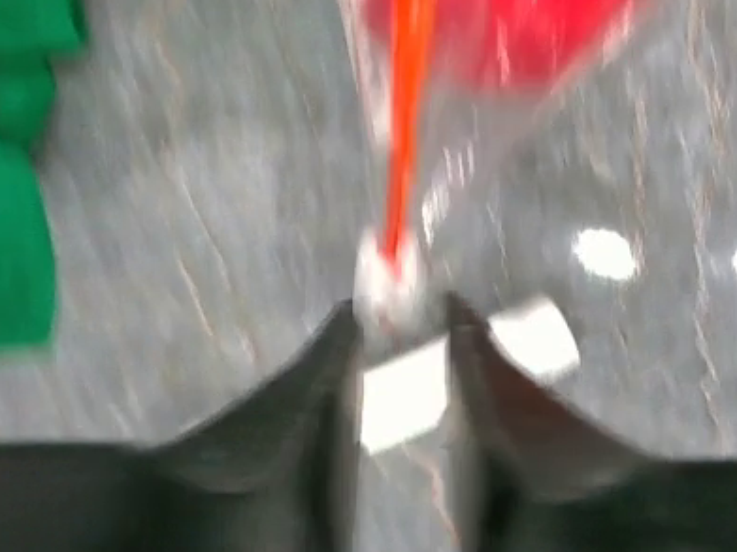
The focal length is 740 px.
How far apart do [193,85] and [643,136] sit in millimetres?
212

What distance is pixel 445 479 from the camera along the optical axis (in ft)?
1.179

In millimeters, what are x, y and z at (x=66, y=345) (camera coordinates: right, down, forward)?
(-169, 39, 430)

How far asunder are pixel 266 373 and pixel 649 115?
0.221m

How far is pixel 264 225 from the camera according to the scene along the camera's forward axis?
363 mm

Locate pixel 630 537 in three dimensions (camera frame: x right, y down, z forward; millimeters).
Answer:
(11, 11, 33)

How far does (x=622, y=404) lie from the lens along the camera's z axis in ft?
1.045

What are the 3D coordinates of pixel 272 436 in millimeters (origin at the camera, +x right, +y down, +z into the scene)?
(-10, 17, 83)

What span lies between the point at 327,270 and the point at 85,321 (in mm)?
153

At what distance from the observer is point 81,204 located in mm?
402

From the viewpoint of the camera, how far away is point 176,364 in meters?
0.404

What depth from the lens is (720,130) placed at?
0.910 feet

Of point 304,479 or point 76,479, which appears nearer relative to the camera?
point 76,479

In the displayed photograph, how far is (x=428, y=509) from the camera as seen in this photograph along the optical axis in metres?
0.367

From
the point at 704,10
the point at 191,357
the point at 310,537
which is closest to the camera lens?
the point at 310,537

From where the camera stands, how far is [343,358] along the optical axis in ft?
0.368

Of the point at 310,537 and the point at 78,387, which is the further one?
the point at 78,387

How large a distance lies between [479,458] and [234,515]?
3.8 cm

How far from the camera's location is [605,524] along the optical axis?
36 mm

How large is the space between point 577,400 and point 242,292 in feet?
0.558

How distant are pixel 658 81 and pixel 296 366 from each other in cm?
23.3

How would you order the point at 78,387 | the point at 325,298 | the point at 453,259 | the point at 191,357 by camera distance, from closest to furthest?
the point at 453,259 < the point at 325,298 < the point at 191,357 < the point at 78,387

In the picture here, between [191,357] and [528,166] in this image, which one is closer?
[528,166]
